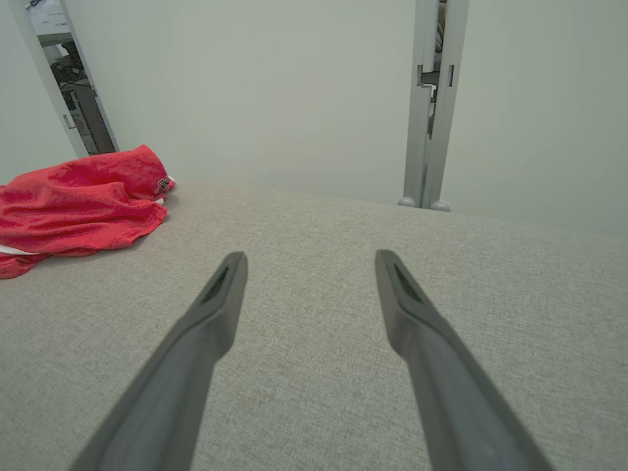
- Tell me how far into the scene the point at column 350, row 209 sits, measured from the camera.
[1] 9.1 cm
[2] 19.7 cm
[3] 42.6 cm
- 3
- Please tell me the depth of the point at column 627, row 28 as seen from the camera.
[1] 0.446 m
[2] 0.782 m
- 1
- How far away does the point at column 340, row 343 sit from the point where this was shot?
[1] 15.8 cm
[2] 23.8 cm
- 2
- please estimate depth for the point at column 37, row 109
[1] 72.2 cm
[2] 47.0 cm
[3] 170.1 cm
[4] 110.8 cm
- 1
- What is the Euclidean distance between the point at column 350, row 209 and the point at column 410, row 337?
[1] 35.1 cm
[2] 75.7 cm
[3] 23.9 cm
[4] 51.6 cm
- 1
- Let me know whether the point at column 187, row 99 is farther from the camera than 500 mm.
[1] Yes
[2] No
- 1
